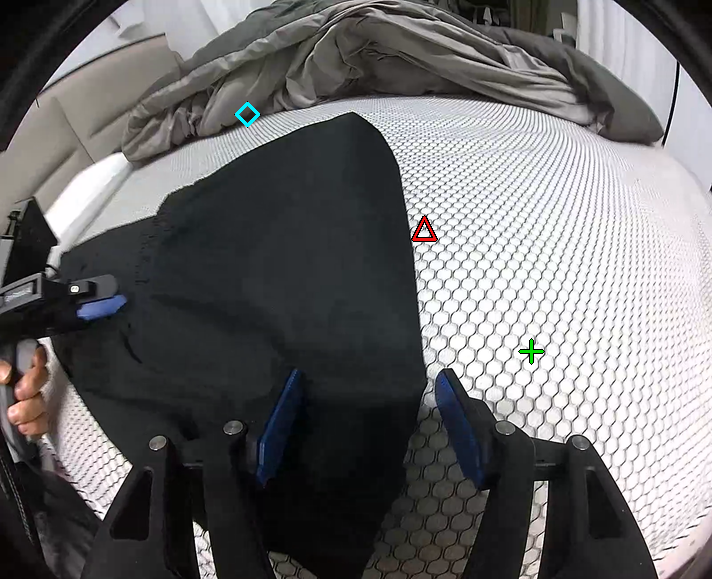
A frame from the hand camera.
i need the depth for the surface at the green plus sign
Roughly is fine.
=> 6in.
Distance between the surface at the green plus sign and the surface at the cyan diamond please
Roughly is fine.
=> 31in.
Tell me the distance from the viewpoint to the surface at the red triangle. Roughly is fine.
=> 9in.
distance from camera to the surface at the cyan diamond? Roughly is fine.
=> 21in.
